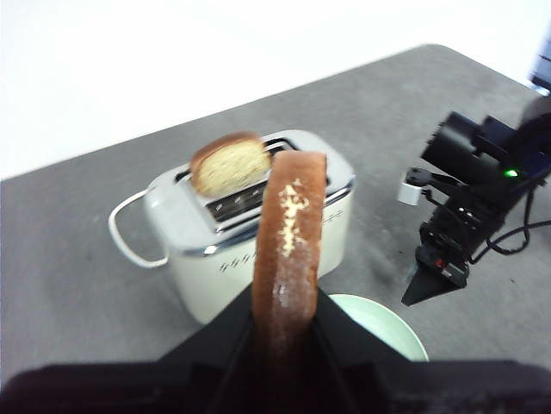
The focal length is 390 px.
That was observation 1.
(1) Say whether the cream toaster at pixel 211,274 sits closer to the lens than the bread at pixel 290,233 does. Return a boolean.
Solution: false
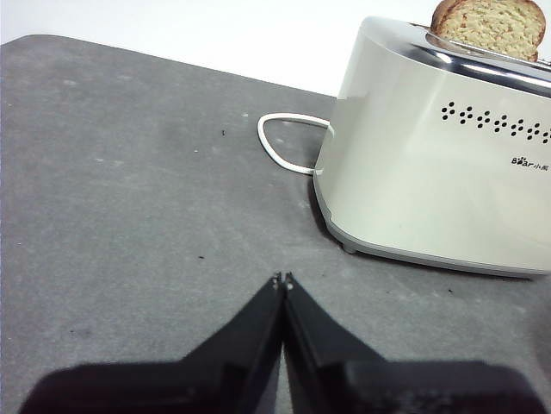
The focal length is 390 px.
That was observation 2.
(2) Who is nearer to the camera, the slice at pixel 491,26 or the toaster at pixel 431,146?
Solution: The toaster is in front.
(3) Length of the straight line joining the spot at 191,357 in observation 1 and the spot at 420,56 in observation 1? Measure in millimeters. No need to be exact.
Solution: Roughly 1216 mm in a straight line.
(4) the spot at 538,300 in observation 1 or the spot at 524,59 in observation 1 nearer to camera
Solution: That's the spot at 538,300 in observation 1.
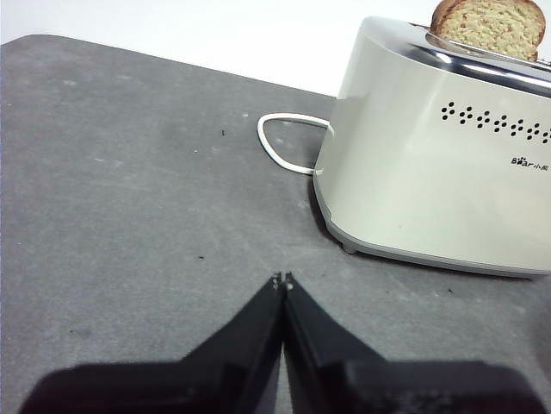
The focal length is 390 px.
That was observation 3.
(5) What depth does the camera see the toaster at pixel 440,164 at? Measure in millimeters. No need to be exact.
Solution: It's roughly 297 mm from the lens.
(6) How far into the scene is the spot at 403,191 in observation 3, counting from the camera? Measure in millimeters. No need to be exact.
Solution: Close to 311 mm.
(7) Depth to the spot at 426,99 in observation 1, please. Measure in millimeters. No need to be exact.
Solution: The depth is 967 mm.
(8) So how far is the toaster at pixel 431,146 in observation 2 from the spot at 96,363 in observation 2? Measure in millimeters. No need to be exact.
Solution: Approximately 262 mm.
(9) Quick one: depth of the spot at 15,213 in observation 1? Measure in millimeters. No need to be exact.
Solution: Roughly 704 mm.
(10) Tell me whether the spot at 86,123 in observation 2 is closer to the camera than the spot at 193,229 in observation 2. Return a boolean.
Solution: false
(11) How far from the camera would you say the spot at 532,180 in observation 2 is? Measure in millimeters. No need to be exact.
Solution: 307 mm, roughly.
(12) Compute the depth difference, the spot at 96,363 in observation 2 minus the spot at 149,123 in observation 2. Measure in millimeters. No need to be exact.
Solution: Close to -264 mm.
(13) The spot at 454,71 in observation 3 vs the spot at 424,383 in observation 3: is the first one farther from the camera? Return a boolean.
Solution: true
